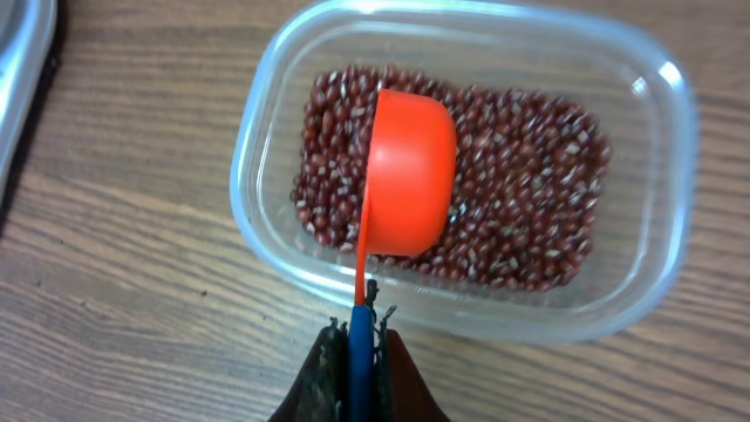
For this frame, decide whether the end effector is aligned with the orange scoop at pixel (413, 144) to within 1 in. True or false?
False.
What's the along-axis gap between the gripper tips and the orange scoop at pixel (413, 144)?
2.0 in ahead.
